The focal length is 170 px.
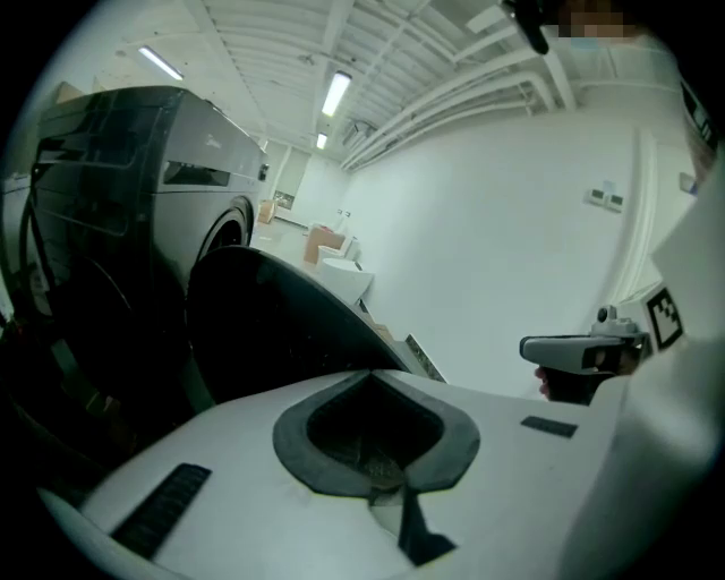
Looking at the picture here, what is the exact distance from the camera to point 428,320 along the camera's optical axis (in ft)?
4.28

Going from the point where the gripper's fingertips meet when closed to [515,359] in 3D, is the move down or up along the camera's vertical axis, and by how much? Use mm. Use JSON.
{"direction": "down", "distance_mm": 337}

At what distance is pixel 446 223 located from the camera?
1.35 meters

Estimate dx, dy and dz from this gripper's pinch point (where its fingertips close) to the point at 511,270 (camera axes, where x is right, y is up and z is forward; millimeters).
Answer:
(856, 159, 730)

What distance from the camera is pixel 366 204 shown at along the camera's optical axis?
10.187 ft

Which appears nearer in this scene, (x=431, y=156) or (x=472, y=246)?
(x=472, y=246)

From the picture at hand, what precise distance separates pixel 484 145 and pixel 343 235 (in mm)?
2477

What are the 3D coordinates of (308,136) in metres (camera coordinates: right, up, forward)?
(-1.538, 3.985, 3.470)

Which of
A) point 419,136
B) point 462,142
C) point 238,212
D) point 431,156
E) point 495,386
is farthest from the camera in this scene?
point 419,136

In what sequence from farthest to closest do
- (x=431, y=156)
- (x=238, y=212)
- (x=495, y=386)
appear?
1. (x=431, y=156)
2. (x=495, y=386)
3. (x=238, y=212)

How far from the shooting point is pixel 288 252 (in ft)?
9.69

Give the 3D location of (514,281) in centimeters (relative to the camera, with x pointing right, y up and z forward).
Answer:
(86.1, 3.6, 81.1)

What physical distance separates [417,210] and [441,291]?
1.01 m

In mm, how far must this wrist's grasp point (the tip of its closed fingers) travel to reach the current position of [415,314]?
1406

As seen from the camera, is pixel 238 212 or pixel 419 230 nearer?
pixel 238 212

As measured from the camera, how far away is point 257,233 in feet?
10.27

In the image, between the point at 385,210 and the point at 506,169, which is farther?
the point at 385,210

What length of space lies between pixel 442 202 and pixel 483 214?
1.600 ft

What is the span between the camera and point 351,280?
79.22 inches

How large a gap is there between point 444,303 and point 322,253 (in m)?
2.00

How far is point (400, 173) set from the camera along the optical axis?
7.416ft

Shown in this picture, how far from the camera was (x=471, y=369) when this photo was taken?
90.6 centimetres

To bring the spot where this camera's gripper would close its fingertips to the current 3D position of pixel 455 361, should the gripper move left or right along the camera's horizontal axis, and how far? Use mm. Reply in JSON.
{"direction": "right", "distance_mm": 586}

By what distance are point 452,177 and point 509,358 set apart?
158.8 centimetres

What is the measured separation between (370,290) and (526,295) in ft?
5.47

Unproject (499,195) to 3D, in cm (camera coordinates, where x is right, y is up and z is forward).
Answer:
(94.4, 66.3, 95.1)

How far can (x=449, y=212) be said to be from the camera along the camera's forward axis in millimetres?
1352
